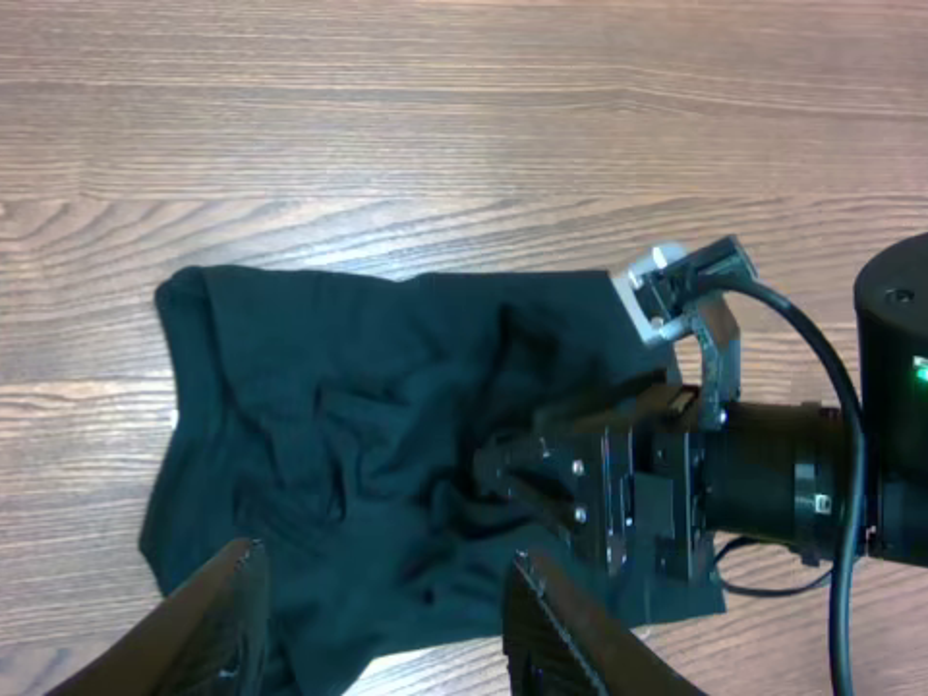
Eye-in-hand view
I need to center on the fabric at x=352, y=376. Shift left or right?
Answer: Left.
remaining TCP advance to the fabric at x=352, y=376?
Answer: 0.309 m.
